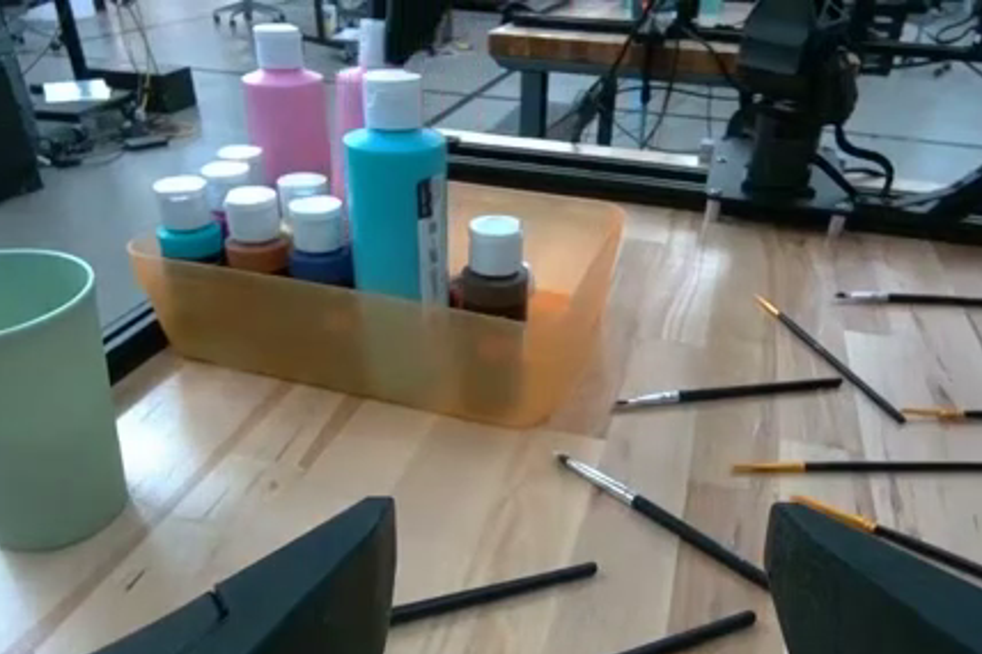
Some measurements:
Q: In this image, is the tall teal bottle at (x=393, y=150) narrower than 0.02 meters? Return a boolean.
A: false
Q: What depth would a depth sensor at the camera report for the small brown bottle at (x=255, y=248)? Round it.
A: 0.39 meters
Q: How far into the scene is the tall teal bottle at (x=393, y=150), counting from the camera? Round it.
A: 0.34 meters
